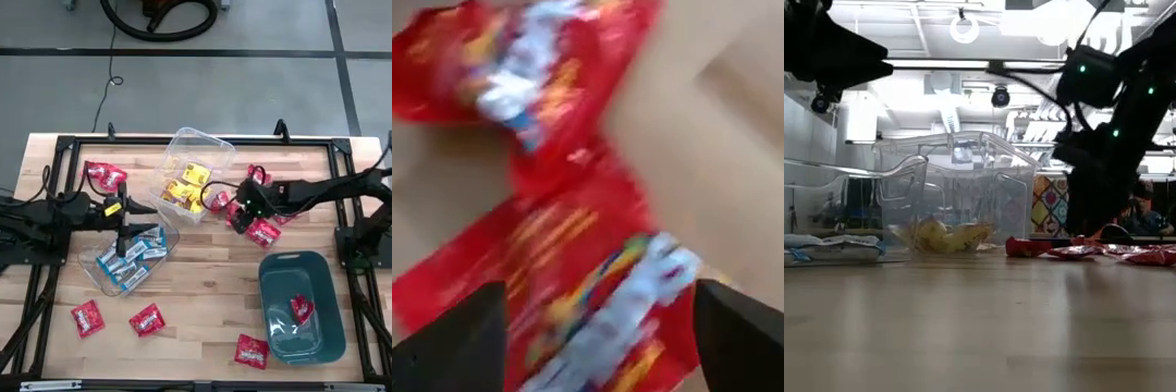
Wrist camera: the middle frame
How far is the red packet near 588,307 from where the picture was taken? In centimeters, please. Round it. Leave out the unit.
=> 12
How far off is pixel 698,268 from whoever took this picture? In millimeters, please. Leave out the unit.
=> 132
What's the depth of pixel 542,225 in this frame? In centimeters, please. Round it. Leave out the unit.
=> 13
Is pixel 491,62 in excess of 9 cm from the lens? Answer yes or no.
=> Yes
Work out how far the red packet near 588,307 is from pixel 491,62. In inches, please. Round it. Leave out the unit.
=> 3
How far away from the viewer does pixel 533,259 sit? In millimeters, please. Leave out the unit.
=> 128
